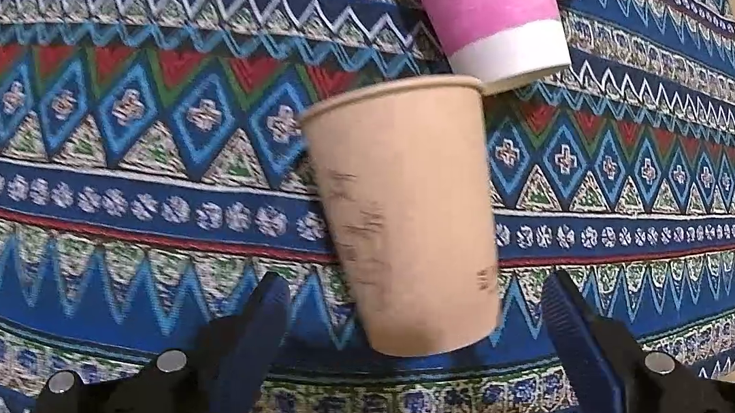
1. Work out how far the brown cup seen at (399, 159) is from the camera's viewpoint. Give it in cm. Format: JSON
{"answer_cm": 12.5}
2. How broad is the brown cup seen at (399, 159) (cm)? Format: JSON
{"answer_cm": 5.5}
